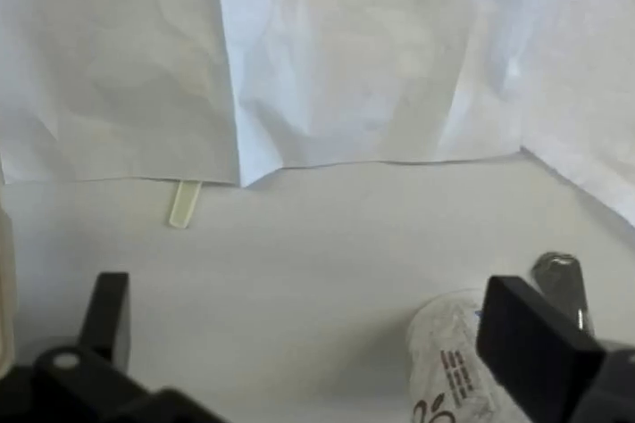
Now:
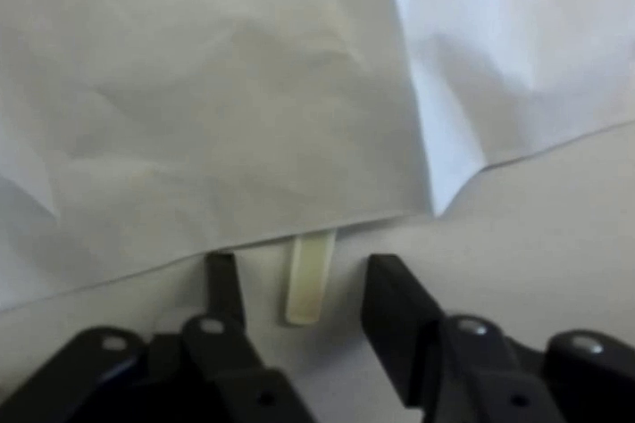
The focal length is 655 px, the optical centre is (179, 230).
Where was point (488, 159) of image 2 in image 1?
[284, 164]
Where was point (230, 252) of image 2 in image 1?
[145, 180]
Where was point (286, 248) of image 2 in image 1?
[175, 185]
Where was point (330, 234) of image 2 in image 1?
[198, 183]
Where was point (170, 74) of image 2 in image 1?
[127, 84]
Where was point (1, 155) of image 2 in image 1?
[35, 102]
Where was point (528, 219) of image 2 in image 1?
[305, 200]
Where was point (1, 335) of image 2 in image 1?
[17, 195]
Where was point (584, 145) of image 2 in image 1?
[338, 168]
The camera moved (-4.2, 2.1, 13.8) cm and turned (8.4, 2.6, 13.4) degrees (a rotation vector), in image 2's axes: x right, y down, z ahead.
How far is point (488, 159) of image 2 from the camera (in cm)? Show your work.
Same point in image 1: (284, 164)
Lens distortion: small
Corrected for the turn = (284, 164) rotated by (-8.4, -2.6, -13.4) degrees = (247, 241)
Parallax in x = 247 - 488 = -241 px
Pixels from centre = 247 - 179 = 68 px
Depth = (focal length · move right - pixels from centre · move ahead) / parallax = (655 · (-4.2) - 68 · 13.8) / (-241) = (-2751 - 938.4) / (-241) = -3689.4 / (-241) = 15.3 cm
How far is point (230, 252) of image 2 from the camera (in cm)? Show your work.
Same point in image 1: (145, 180)
Lens distortion: small
Corrected for the turn = (145, 180) rotated by (-8.4, -2.6, -13.4) degrees = (116, 288)
Parallax in x = 116 - 230 = -114 px
Pixels from centre = 116 - 179 = -63 px
Depth = (focal length · move right - pixels from centre · move ahead) / parallax = (655 · (-4.2) - (-63) · 13.8) / (-114) = (-2751 - (-869.4)) / (-114) = -1881.6 / (-114) = 16.5 cm
